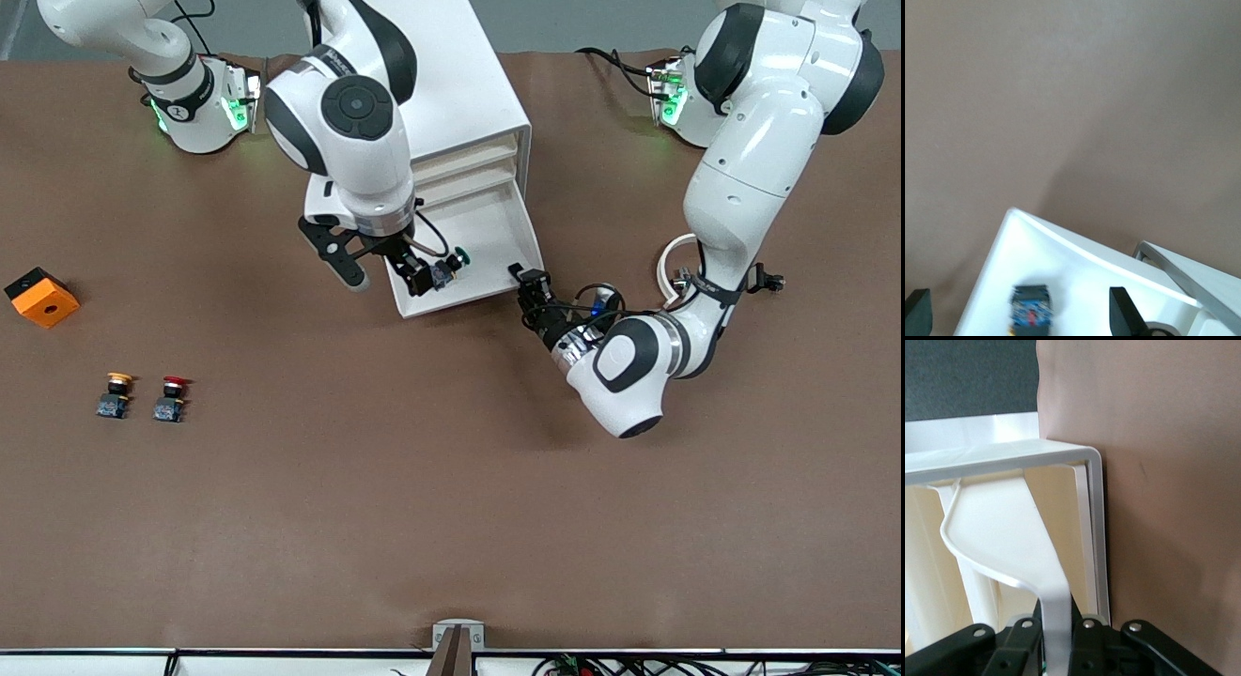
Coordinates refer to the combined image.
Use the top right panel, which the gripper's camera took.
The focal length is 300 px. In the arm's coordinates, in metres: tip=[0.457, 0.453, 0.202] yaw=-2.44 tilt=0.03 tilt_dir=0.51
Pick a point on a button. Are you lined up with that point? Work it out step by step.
Button: pixel (1031, 310)
Where the gripper would land: (1035, 213)
Offset right in the image ≈ 0.000 m
Offset up in the image ≈ -0.072 m
Image right, in the arm's axes = (cos(yaw), sin(yaw)) = (cos(-2.44), sin(-2.44)) = (-0.764, -0.645)
Image up, in the arm's axes = (-sin(yaw), cos(yaw)) = (0.645, -0.764)
Move = offset right × image right + offset up × image up = 0.000 × (-0.764, -0.645) + (-0.072) × (0.645, -0.764) = (-0.046, 0.055) m
Goal = tip + move = (0.457, 0.453) + (-0.046, 0.055) = (0.411, 0.508) m
Length of the move = √((-0.046)² + 0.055²) = 0.072 m
Lined up (within 0.02 m)? 0.072 ≥ 0.02, so no
